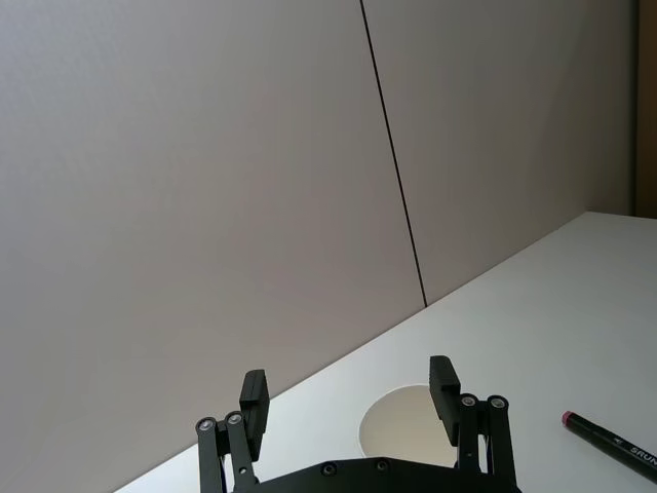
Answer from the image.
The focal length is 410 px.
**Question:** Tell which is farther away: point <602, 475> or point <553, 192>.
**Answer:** point <553, 192>

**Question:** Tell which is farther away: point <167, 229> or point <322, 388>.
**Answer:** point <322, 388>

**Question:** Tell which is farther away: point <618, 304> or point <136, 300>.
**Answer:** point <618, 304>

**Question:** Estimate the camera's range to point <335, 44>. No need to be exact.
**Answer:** about 48 centimeters

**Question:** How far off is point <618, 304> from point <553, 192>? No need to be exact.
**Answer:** about 28 centimeters

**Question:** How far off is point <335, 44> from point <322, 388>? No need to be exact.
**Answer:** about 42 centimeters

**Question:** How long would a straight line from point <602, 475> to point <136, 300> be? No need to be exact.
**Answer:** about 46 centimeters

